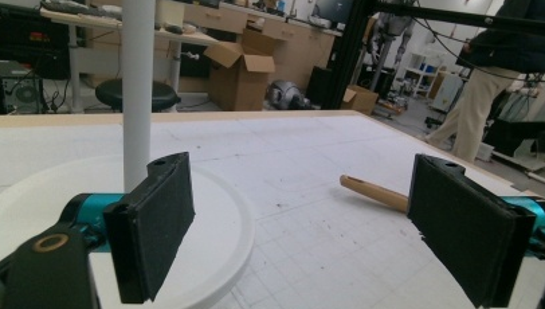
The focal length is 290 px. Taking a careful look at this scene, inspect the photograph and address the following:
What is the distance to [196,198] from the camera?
0.951 feet

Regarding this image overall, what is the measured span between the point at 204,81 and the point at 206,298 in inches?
109.38

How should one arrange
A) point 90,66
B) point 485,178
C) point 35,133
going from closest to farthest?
point 35,133 → point 485,178 → point 90,66

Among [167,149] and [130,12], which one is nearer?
[130,12]

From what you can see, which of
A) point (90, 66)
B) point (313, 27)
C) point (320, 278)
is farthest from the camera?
point (313, 27)

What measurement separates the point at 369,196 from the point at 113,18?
1.60m

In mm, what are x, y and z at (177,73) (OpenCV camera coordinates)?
(-647, -554, 1988)

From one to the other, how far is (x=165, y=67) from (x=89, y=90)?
0.67m

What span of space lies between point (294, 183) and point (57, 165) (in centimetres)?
26.1

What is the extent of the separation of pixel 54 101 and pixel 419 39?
4955 mm

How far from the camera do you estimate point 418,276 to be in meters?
0.27

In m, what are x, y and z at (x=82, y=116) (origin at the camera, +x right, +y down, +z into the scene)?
(-0.275, -0.055, 0.420)

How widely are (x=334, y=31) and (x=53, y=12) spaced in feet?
9.39

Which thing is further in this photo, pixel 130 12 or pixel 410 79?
pixel 410 79

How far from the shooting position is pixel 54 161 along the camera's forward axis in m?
0.31

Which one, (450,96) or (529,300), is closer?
(529,300)

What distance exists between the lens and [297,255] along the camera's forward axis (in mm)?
263

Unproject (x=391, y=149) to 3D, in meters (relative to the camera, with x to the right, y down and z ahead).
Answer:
(0.241, -0.009, 0.591)

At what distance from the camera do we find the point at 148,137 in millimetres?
216

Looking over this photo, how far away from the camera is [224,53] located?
2317 millimetres

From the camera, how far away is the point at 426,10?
3.953ft

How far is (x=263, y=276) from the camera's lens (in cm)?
23.5

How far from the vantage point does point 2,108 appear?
1.36m
